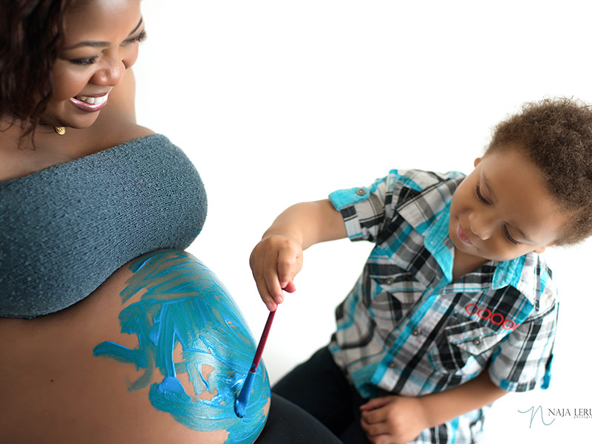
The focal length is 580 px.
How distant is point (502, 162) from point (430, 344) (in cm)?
40

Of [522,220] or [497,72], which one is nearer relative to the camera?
[522,220]

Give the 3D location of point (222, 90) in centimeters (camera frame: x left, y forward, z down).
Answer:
(21, 165, -37)

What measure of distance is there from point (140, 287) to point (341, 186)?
102 cm

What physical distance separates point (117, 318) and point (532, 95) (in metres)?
1.29

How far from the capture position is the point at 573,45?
5.07 ft

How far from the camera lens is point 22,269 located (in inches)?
27.9

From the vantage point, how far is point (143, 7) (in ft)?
5.11

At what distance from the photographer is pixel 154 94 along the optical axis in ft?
5.28

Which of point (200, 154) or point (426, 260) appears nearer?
point (426, 260)

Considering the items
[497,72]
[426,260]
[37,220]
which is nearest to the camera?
[37,220]

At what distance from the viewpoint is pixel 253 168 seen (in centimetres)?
171

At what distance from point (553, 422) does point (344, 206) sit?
3.09ft

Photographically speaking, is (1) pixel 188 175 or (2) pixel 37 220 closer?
(2) pixel 37 220

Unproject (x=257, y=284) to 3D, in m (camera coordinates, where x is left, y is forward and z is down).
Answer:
(0.06, 0.88, 0.09)

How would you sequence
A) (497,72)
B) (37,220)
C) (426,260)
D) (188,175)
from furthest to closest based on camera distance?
(497,72), (426,260), (188,175), (37,220)

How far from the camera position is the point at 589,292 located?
162 cm

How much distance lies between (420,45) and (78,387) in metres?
1.32

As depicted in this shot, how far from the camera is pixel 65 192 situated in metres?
0.74

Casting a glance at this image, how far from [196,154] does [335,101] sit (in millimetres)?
434

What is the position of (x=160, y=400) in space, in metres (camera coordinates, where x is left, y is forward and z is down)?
(0.17, 0.73, 0.23)

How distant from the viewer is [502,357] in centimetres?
110

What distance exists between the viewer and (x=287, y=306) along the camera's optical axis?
1.74 m
